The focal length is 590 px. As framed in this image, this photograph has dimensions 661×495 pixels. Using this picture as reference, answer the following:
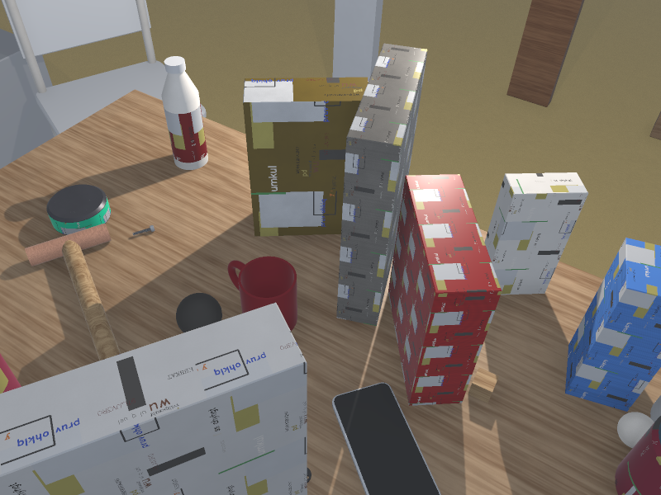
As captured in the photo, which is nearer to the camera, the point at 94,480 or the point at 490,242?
the point at 94,480

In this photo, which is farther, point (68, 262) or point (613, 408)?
point (68, 262)

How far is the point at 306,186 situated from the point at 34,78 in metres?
1.492

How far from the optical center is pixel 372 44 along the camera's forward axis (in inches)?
101.04

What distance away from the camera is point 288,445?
1.469 feet

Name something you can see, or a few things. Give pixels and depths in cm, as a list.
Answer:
- box (298, 151): 78.1 cm
- bottle (183, 116): 92.1 cm
- can (78, 209): 86.7 cm
- hammer (82, 280): 78.3 cm

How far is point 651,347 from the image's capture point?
0.616 meters

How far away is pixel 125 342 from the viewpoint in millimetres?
747

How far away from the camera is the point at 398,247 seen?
72.8 centimetres

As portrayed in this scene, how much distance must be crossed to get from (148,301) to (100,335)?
8.7cm

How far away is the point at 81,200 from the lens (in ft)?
2.887

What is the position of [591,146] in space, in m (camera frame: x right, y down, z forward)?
(1.146, -0.445, 2.612)

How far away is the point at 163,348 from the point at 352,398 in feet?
1.154

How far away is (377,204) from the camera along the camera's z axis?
63.0cm

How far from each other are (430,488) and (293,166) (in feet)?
1.415

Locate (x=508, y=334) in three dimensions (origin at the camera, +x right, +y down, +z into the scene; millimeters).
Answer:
(231, 113, 772)

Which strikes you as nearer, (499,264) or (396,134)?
(396,134)

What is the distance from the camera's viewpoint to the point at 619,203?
7.690 ft
